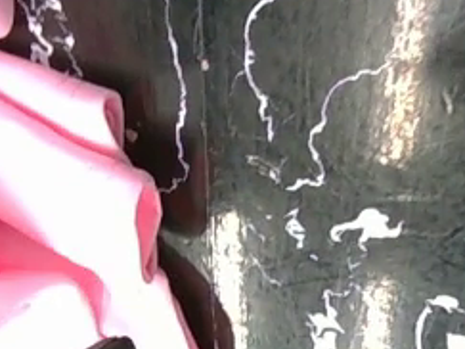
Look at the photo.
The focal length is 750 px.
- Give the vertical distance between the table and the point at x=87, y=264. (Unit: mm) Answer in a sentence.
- It's 20 mm up.
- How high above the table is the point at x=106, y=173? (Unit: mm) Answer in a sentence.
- It's 18 mm up.
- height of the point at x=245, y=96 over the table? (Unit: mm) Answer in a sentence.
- Its height is 0 mm.
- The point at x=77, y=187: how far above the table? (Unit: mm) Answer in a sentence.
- It's 21 mm up.
